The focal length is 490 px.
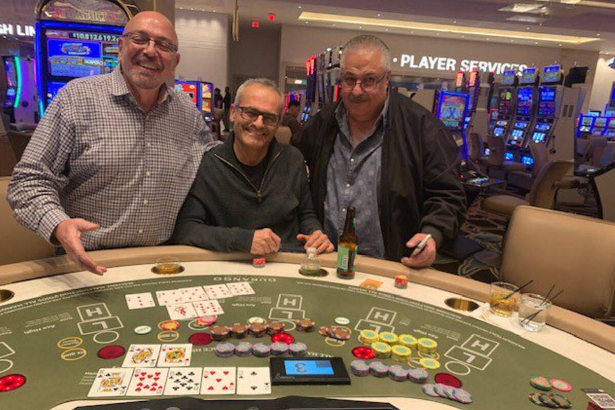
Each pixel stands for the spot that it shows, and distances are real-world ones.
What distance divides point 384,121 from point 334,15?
11.0m

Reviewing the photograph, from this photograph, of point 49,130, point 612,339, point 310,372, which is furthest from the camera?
point 49,130

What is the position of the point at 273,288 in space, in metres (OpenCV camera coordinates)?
(-0.12, 0.29, 1.67)

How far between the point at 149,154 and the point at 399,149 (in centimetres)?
112

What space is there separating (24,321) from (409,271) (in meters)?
1.27

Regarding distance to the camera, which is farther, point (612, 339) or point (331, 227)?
point (331, 227)

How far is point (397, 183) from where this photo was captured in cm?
228

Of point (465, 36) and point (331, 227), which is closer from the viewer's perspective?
point (331, 227)

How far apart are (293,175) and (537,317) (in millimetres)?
1161

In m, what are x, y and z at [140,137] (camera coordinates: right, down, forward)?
(-0.66, -0.27, 1.92)

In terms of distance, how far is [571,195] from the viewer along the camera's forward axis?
8766 millimetres

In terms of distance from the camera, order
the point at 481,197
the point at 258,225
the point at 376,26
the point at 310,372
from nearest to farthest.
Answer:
1. the point at 310,372
2. the point at 258,225
3. the point at 481,197
4. the point at 376,26

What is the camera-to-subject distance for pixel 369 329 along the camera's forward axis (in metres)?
1.42

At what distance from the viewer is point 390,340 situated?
52.4 inches

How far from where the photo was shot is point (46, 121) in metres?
1.80

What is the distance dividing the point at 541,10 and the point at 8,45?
9.72 meters

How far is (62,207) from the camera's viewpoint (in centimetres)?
187

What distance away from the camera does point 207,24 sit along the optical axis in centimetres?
1343

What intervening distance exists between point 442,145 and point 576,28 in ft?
37.7

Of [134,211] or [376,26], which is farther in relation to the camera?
[376,26]

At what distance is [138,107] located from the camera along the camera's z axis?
76.6 inches

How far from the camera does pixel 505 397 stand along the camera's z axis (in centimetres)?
114

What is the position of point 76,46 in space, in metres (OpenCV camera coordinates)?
(-1.85, -1.26, 3.88)
